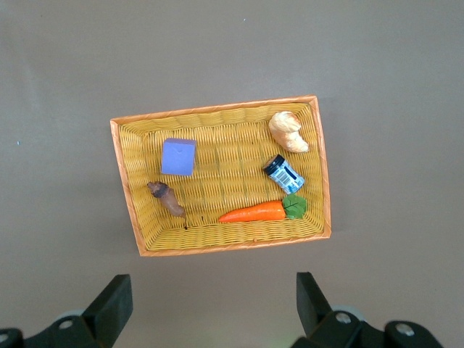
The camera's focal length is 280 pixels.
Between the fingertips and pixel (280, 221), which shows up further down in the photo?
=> The fingertips are further down in the photo.
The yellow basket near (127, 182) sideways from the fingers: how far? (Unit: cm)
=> The horizontal offset in the image from the tool tip to the yellow basket near (127, 182) is 19.1 cm left.
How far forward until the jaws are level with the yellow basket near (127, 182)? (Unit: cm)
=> The gripper's remaining advance to be level with the yellow basket near (127, 182) is 38.2 cm.
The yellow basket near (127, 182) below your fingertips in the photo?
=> No.
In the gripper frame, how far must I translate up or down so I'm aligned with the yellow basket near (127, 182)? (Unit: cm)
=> In the gripper frame, the vertical correction needed to align with the yellow basket near (127, 182) is 0.2 cm up.
